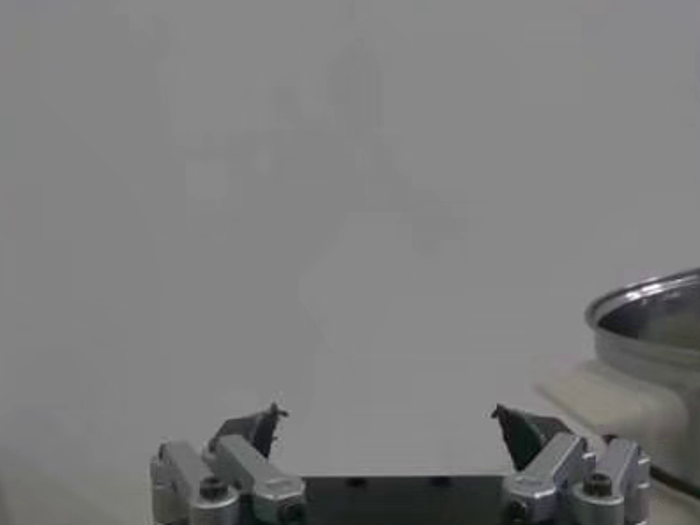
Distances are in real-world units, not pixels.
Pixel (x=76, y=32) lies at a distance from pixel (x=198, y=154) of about seventeen centimetres.
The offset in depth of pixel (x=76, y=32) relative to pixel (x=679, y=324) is eighteen centimetres.
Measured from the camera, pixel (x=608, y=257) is sixty-four centimetres away.
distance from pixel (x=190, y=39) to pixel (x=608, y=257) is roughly fifty centimetres
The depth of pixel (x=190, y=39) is sixty centimetres.
